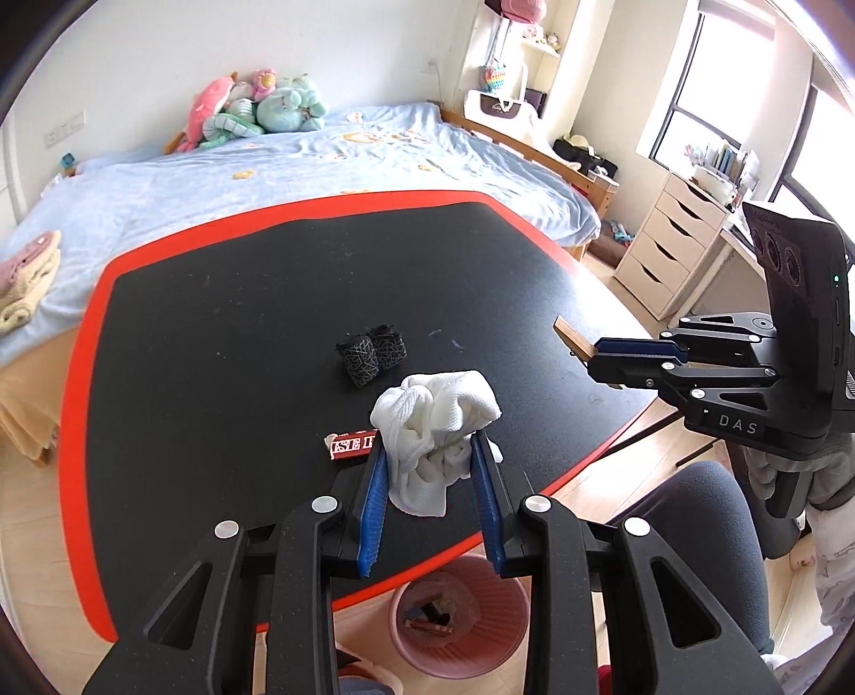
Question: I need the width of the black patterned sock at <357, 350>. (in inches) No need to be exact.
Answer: 1 in

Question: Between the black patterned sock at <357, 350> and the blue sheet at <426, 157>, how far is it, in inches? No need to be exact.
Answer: 37 in

